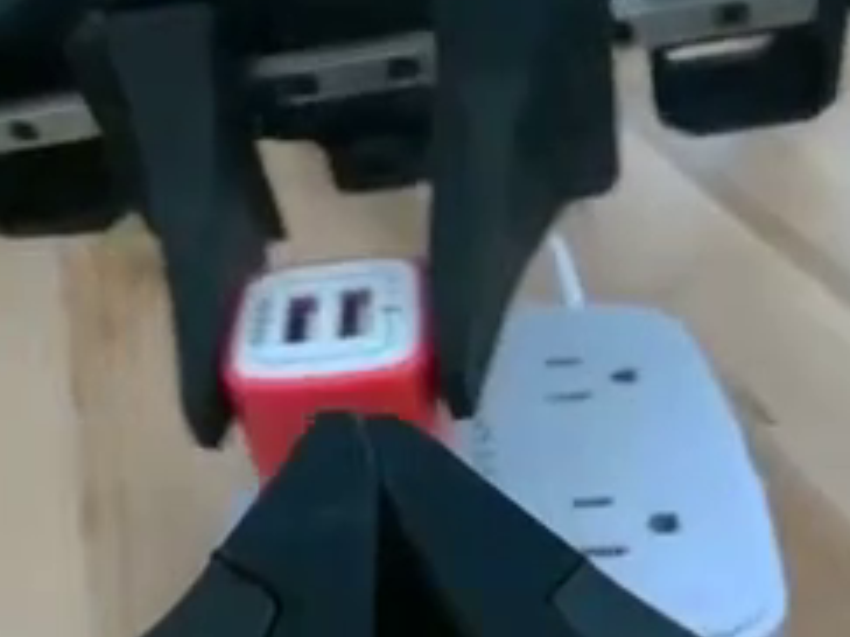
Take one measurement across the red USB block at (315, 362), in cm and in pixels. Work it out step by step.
Actual size ≈ 3.1 cm
Opposite edges: (227, 387), (426, 332)
Size in pixels = √((426 − 227)² + (387 − 332)²) = 206 px
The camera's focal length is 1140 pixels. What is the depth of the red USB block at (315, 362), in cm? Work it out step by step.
Depth = focal length × actual size / size in pixels = 1140 × 3.1 / 206 = 17.2 cm
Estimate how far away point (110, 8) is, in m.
0.228
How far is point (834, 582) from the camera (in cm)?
24.0
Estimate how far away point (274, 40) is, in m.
0.227
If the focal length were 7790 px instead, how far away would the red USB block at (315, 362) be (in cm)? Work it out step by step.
Depth = focal length × actual size / size in pixels = 7790 × 3.1 / 206 = 117.2 cm
